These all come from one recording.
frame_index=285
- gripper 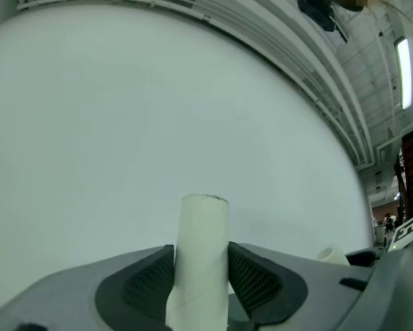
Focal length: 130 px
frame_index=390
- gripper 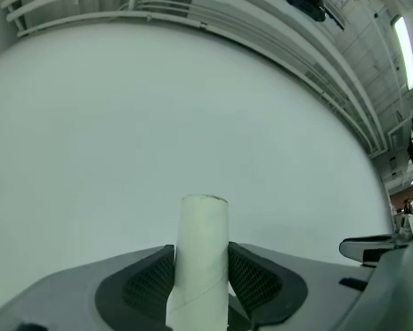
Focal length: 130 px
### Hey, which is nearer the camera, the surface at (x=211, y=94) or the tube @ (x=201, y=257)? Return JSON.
{"estimate": "tube @ (x=201, y=257)"}

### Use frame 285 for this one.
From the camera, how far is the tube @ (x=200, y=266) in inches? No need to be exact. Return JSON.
{"estimate_in": 4}

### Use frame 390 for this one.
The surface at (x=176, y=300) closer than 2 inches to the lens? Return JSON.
{"estimate": false}

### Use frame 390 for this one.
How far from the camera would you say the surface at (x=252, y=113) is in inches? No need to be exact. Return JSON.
{"estimate_in": 17}

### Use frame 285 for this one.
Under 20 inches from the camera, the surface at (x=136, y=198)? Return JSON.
{"estimate": true}

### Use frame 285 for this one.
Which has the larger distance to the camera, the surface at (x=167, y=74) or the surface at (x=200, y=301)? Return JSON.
{"estimate": "surface at (x=167, y=74)"}

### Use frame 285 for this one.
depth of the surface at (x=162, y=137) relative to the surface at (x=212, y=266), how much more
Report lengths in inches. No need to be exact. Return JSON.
{"estimate_in": 6}

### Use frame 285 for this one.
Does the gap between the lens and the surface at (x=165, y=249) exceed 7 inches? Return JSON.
{"estimate": false}

